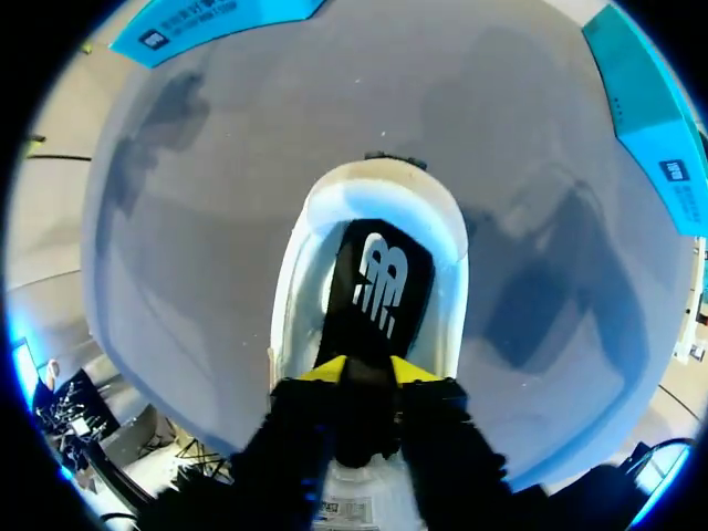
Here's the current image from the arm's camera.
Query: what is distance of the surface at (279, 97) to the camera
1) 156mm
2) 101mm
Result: 1
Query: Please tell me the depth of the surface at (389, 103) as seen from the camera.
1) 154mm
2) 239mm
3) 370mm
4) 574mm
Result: 1
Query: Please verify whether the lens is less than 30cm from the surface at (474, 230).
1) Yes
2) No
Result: 1
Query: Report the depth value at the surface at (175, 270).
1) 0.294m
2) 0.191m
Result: 2
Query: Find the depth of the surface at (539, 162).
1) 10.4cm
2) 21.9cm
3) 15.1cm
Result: 3
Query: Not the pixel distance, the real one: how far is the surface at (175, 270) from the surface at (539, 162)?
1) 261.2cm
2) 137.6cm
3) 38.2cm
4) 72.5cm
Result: 3
